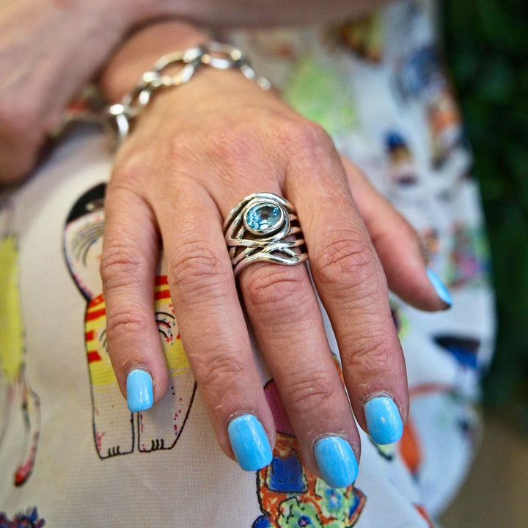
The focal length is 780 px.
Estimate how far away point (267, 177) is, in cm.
22.5
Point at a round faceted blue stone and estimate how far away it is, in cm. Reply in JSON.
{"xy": [263, 217], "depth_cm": 21.3}
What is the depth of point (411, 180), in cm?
34.2
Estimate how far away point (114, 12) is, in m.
0.29
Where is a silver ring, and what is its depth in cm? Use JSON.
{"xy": [264, 232], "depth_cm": 21.0}
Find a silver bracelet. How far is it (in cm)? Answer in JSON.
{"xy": [182, 76], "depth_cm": 26.6}
